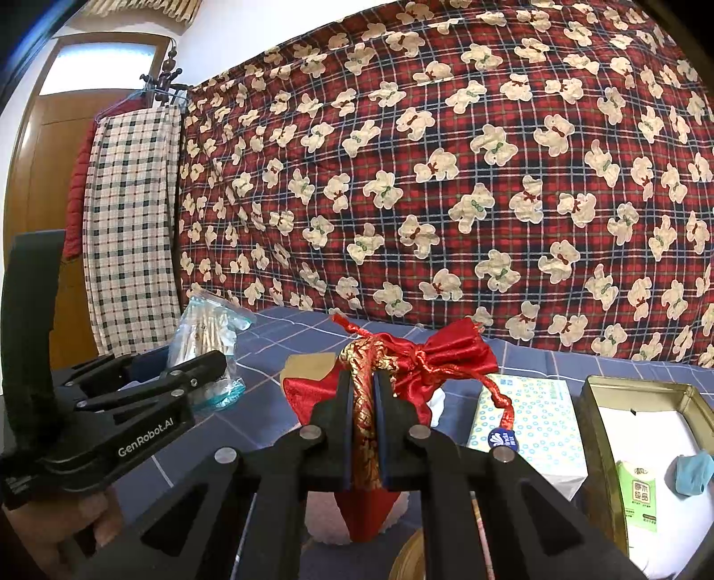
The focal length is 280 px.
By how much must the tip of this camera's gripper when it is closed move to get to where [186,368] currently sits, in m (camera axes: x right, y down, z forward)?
(-0.104, 0.000, 0.007)

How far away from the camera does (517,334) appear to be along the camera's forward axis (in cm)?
42.7

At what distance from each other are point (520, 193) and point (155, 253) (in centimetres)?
105.7

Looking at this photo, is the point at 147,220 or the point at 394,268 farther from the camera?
the point at 147,220

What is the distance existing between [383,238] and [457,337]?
389 mm

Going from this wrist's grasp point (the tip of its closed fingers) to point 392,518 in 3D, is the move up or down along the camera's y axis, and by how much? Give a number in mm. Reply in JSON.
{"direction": "down", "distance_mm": 111}

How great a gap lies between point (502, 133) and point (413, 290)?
0.318 metres

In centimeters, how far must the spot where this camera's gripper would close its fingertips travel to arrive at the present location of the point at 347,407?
3.8

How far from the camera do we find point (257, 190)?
1.942 feet

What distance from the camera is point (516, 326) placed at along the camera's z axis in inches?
16.64

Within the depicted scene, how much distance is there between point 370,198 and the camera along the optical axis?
1.514 feet

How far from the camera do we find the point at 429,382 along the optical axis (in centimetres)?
11.5

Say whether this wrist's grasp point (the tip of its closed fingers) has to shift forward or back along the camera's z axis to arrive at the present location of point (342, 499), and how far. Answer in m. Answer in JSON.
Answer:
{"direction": "back", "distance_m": 0.040}

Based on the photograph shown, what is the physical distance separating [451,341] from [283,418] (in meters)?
0.216

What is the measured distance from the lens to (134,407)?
82 mm

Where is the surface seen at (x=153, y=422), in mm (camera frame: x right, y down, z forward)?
(-85, 48, 82)

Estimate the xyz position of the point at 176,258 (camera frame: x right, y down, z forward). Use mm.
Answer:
(-670, -177, 823)

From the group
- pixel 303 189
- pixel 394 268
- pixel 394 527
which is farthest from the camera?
pixel 303 189

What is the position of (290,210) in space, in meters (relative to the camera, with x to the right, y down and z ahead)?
(-0.153, -0.211, 0.560)

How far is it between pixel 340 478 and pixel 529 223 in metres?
0.435

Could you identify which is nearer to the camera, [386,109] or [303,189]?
[386,109]

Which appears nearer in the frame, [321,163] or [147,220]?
[321,163]

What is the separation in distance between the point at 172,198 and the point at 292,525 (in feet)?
3.508

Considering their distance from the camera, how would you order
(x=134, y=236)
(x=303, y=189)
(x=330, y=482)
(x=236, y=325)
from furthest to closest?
(x=134, y=236) → (x=303, y=189) → (x=236, y=325) → (x=330, y=482)

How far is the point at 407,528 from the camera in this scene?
0.462 feet

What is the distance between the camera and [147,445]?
7.6 centimetres

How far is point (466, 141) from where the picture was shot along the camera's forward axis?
0.357m
